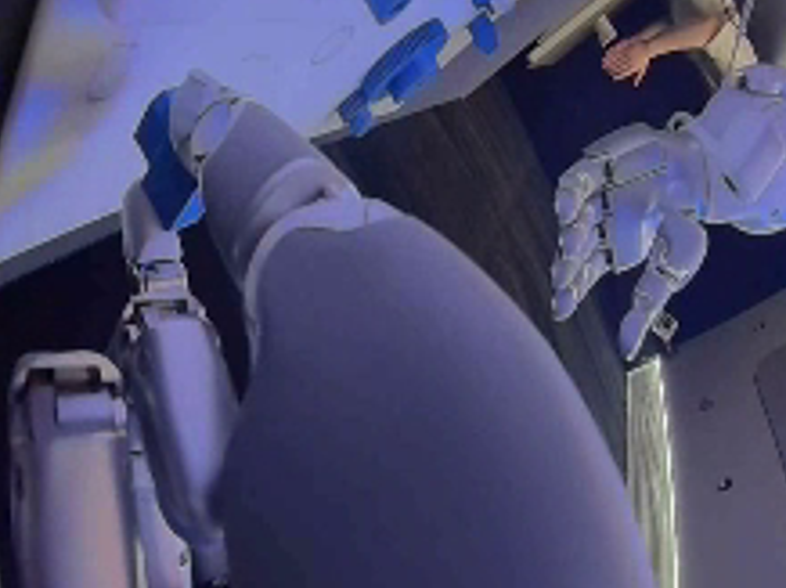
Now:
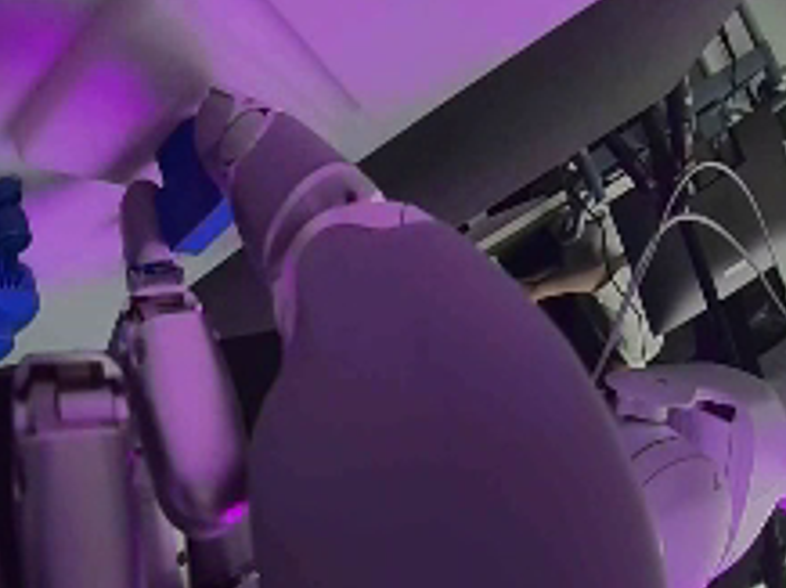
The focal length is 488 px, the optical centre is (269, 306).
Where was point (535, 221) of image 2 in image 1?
out of view
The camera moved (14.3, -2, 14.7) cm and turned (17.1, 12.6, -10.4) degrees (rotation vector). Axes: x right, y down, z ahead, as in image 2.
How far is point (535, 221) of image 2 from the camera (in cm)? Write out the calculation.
In image 1: out of view, so can't triangulate
Depth ~ 140.2 cm
